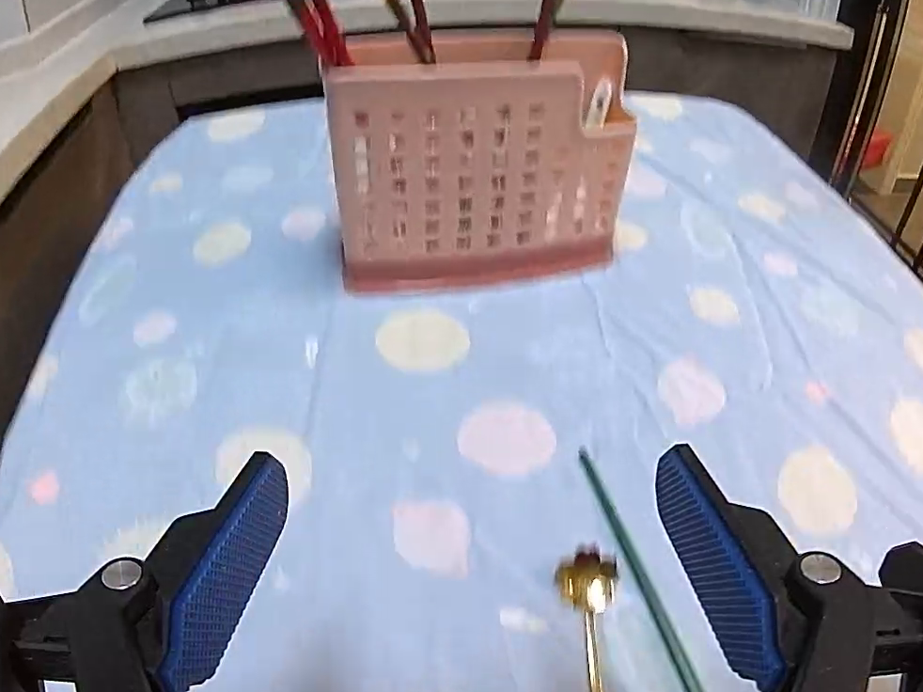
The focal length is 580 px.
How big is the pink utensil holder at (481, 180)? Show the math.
Actual size ≈ 16.0 cm
Edge pixels: (471, 31), (499, 281)
Apparent size = √((499 - 471)² + (281 - 31)²) = 252 px
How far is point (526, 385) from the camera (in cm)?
31.2
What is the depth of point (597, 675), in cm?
19.5
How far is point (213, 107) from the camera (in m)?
0.807
